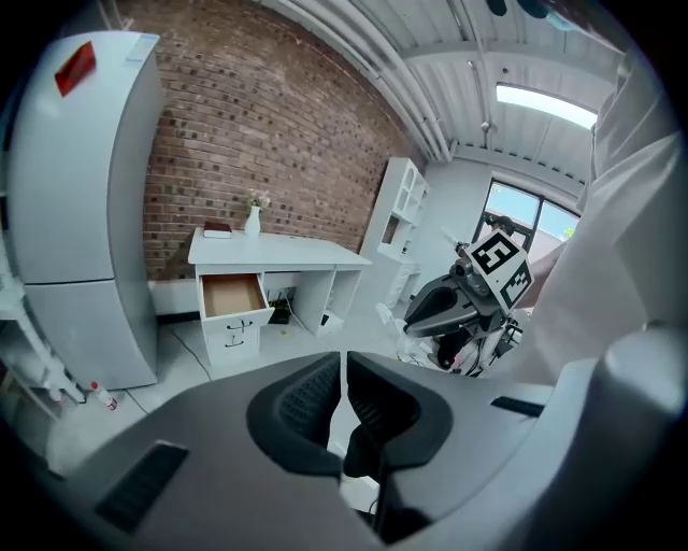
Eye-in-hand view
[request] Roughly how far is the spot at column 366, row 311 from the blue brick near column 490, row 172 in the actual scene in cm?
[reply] not in this picture
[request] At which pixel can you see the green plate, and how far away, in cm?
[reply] not found
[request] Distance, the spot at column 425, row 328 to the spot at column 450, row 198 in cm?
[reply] 383 cm
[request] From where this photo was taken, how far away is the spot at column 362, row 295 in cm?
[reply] 246 cm
